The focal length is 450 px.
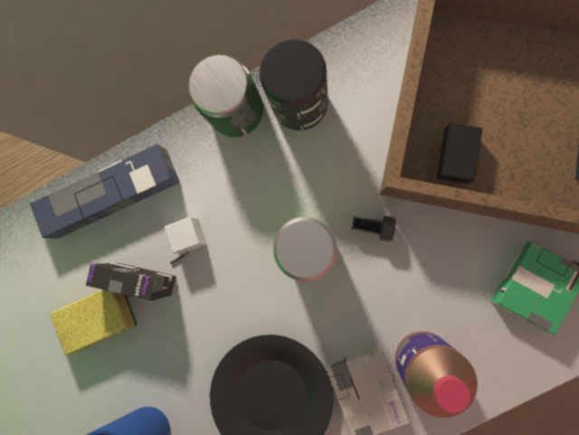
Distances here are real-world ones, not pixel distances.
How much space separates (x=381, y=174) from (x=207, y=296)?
27.6 cm

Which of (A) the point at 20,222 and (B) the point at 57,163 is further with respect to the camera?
(B) the point at 57,163

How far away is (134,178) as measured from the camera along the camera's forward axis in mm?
574

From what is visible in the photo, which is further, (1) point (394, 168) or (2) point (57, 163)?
(2) point (57, 163)

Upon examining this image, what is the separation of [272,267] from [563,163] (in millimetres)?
383

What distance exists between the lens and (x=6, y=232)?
62.3cm

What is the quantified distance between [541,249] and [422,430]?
259mm

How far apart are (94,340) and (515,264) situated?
20.76 inches

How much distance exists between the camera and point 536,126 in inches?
22.01

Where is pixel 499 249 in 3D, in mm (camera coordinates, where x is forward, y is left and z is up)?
(555, -260, -40)

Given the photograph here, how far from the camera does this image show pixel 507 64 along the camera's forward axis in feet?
1.87

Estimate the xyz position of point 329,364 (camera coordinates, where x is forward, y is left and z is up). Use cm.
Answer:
(55.2, -5.0, -18.1)

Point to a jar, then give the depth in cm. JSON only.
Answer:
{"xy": [225, 95], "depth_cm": 50.5}

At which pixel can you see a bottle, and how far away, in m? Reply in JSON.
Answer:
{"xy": [435, 374], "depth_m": 0.436}

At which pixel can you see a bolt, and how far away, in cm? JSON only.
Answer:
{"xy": [376, 227], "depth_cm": 54.9}

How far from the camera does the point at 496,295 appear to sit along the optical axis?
1.781 ft

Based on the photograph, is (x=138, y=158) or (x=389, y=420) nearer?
(x=389, y=420)

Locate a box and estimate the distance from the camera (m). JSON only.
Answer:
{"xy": [104, 192], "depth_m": 0.576}

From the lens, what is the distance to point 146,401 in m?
0.58

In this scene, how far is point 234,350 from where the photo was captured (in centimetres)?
56.2

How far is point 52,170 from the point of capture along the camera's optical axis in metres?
1.60
